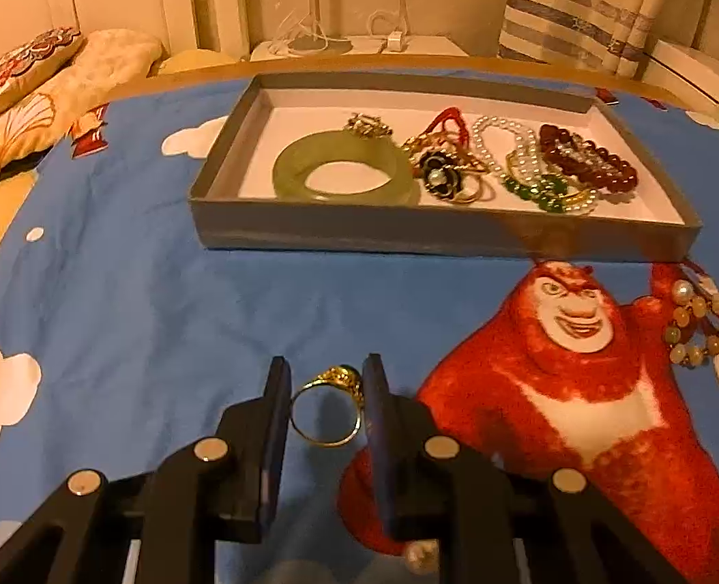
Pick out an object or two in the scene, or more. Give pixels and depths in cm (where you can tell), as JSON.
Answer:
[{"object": "green jade bangle", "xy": [343, 170]}, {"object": "green stone", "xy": [327, 419], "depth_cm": 15.1}, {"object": "grey jewelry tray", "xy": [438, 235], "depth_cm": 19.5}]

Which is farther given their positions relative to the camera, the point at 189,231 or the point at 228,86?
the point at 228,86

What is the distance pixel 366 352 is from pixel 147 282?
0.11 m

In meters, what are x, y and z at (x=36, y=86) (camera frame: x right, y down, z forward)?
(-0.623, -0.394, 0.565)

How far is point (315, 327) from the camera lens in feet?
0.58

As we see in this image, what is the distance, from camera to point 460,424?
5.93 inches

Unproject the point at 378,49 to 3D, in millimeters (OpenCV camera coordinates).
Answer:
(53, -547, 843)

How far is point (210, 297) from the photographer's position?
18.5 centimetres

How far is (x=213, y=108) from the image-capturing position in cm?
30.9

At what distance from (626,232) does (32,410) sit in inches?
11.80

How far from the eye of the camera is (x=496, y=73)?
1.213ft

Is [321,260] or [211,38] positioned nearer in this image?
[321,260]

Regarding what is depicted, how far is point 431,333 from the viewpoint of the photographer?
6.98 inches

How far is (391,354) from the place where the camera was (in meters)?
0.17

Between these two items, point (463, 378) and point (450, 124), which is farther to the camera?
point (450, 124)

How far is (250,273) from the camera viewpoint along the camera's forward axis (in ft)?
0.64

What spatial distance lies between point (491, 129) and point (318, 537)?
11.48 inches

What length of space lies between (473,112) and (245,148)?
18.4cm
